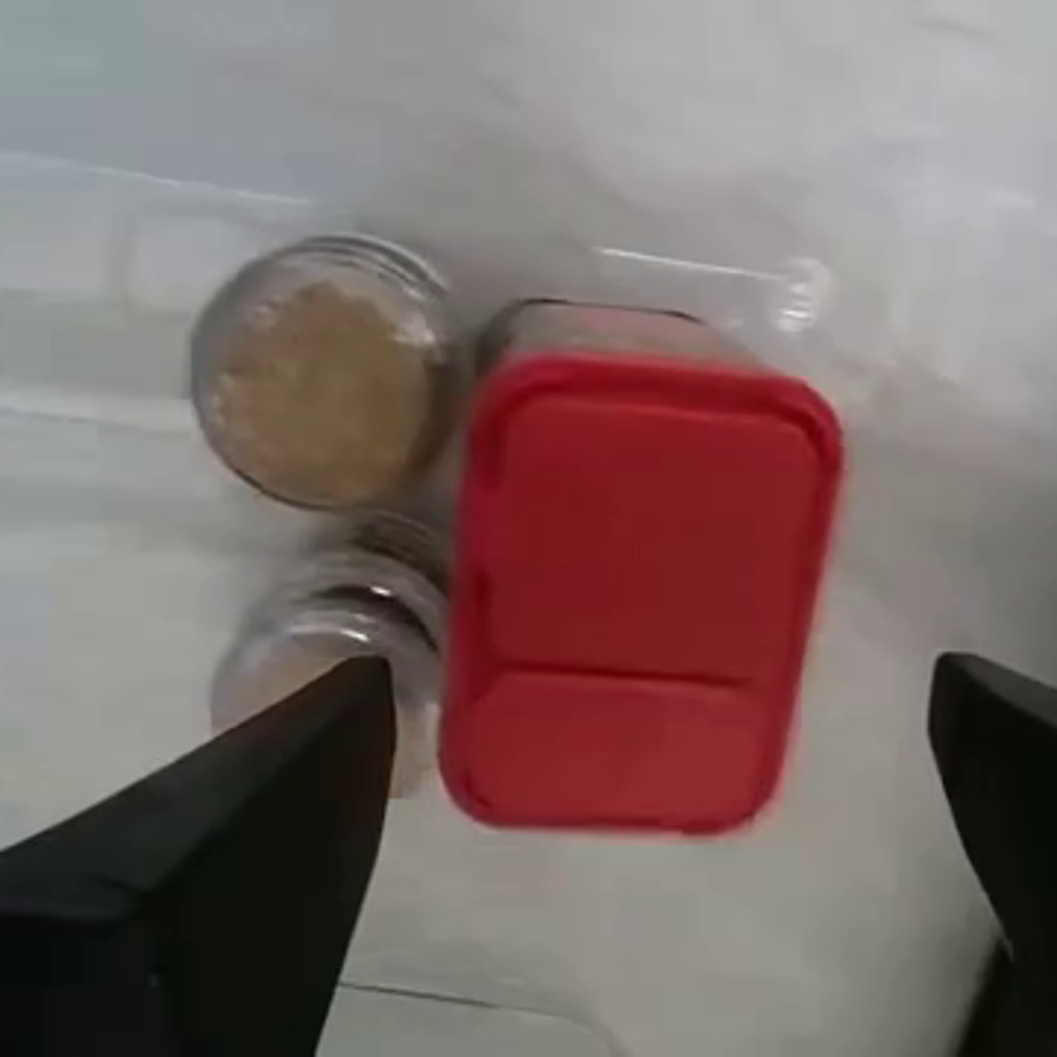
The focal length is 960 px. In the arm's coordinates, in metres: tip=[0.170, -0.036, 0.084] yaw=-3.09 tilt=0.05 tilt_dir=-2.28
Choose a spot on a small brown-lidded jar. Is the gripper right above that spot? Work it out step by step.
Small brown-lidded jar: pixel (327, 371)
Where the gripper would land: (665, 643)
Offset right in the image ~ -0.048 m
Offset up in the image ~ 0.029 m
Image right, in the arm's axes = (cos(yaw), sin(yaw)) = (cos(-3.09), sin(-3.09)) = (-0.999, -0.052)
Image up, in the arm's axes = (-sin(yaw), cos(yaw)) = (0.052, -0.999)
Move = offset right * image right + offset up * image up = -0.048 * (-0.999, -0.052) + 0.029 * (0.052, -0.999) = (0.049, -0.026) m
Goal = tip + move = (0.170, -0.036) + (0.049, -0.026) = (0.219, -0.062) m
Length of the move = sqrt(0.049**2 + (-0.026)**2) = 0.055 m
Lined up (within 0.02 m)? 0.055 >= 0.02, so no
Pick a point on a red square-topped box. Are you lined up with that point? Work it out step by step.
Red square-topped box: pixel (656, 465)
Where the gripper would land: (665, 643)
Offset right in the image ~ -0.002 m
Offset up in the image ~ 0.023 m
Image right, in the arm's axes = (cos(yaw), sin(yaw)) = (cos(-3.09), sin(-3.09)) = (-0.999, -0.052)
Image up, in the arm's axes = (-sin(yaw), cos(yaw)) = (0.052, -0.999)
Move = offset right * image right + offset up * image up = -0.002 * (-0.999, -0.052) + 0.023 * (0.052, -0.999) = (0.003, -0.023) m
Goal = tip + move = (0.170, -0.036) + (0.003, -0.023) = (0.173, -0.059) m
Length of the move = sqrt(0.003**2 + (-0.023)**2) = 0.023 m
Lined up (within 0.02 m)? 0.023 >= 0.02, so no
